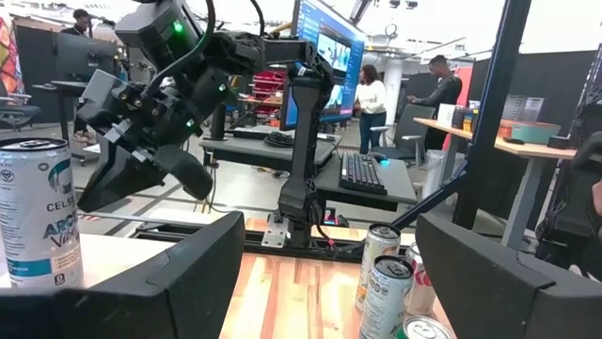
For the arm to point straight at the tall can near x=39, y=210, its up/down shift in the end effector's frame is 7.1 centimetres down.
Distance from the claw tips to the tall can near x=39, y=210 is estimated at 30.0 centimetres.
